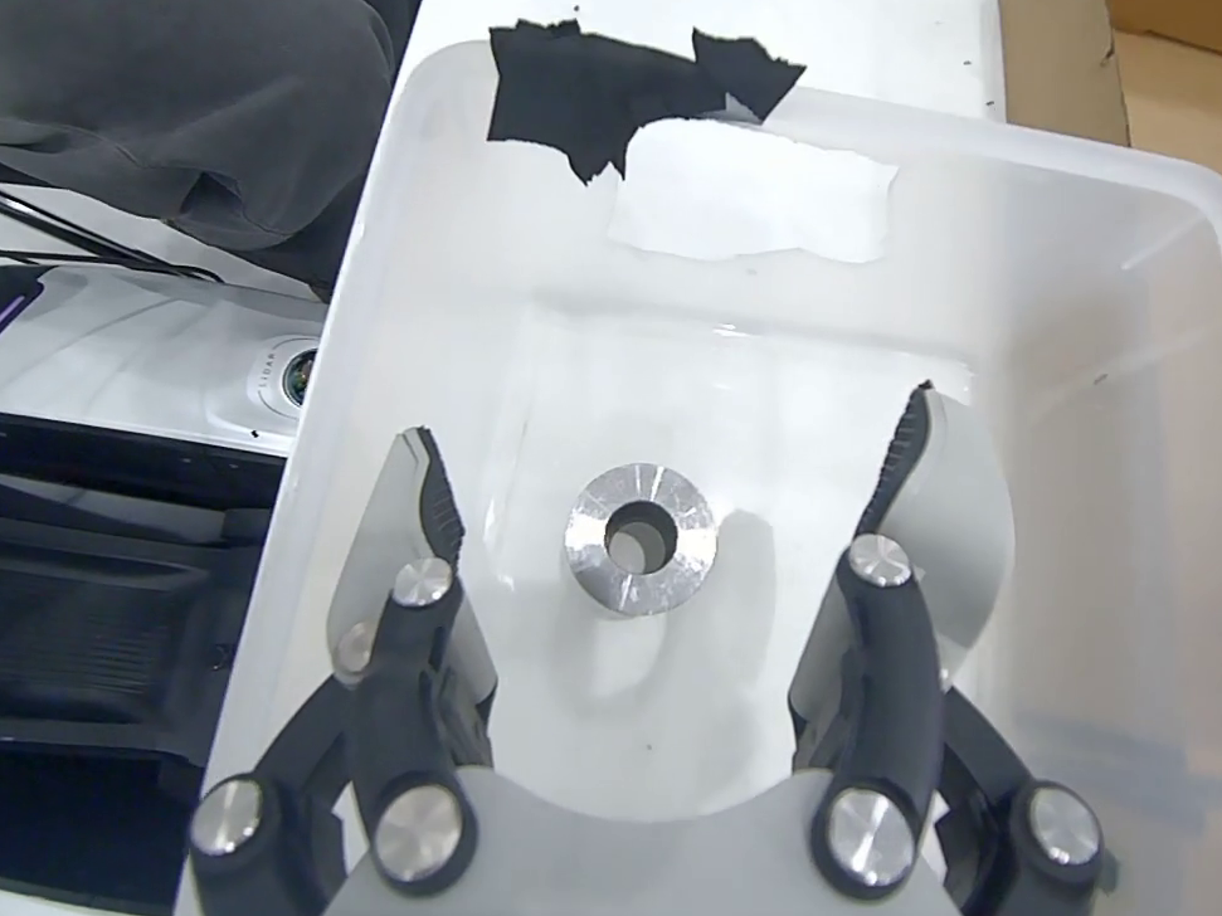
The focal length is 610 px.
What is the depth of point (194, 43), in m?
0.317
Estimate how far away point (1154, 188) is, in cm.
13.8
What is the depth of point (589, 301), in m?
0.222
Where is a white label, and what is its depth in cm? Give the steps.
Pixel: (756, 190)
Endpoints: (624, 177), (885, 219)
Size in pixels = √((885 - 624)² + (219 - 177)²) = 264 px
Actual size ≈ 7.1 cm
Depth = focal length × actual size / size in pixels = 610 × 7.1 / 264 = 16.4 cm
